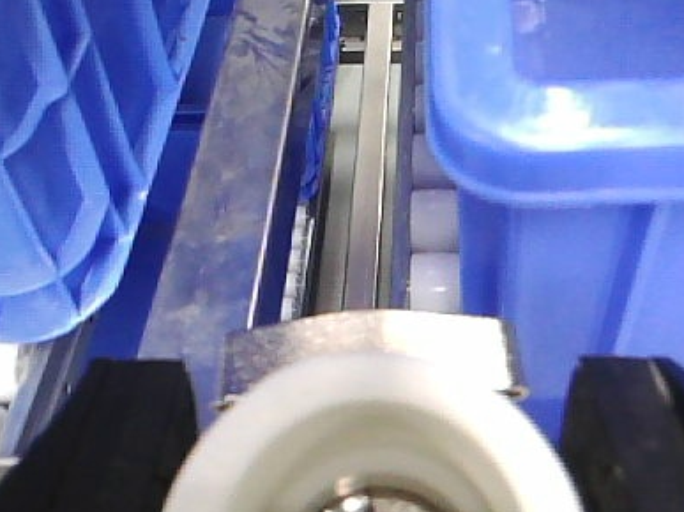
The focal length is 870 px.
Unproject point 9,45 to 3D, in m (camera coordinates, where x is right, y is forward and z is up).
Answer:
(-0.098, 0.256, 0.063)

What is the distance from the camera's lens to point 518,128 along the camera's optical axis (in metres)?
0.153

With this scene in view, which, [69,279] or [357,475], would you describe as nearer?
[357,475]

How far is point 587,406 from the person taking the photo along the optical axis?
0.098m

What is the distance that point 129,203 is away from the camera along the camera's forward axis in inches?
14.55

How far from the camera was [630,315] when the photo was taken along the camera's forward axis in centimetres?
20.6

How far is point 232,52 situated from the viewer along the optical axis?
37.6 cm

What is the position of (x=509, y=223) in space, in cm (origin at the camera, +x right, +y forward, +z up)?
(3.6, 18.3, 0.7)

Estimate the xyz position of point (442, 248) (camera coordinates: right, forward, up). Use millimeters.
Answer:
(39, 338, 3)

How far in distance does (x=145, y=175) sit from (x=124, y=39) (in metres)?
0.062

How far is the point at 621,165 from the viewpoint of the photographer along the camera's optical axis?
15.4 centimetres

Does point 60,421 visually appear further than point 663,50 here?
No

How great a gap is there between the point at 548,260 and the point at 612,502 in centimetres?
11.1

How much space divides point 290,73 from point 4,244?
136 millimetres

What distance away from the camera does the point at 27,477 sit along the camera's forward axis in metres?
0.089

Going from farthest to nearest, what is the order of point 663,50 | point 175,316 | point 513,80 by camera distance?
point 663,50, point 175,316, point 513,80

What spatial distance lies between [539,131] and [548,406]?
0.121m

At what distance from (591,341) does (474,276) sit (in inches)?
1.34

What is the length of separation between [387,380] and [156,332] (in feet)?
0.640

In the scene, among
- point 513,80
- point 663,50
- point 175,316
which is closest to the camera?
point 513,80

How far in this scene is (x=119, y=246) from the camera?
0.352 meters

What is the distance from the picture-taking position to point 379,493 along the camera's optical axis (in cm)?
9.5
